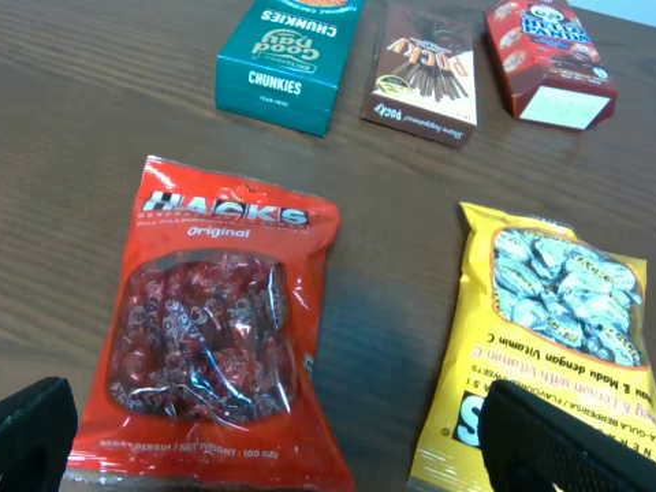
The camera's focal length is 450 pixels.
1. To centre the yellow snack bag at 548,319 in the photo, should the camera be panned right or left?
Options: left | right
right
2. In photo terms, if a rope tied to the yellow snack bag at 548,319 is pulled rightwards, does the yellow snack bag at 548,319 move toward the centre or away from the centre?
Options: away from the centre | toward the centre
away from the centre
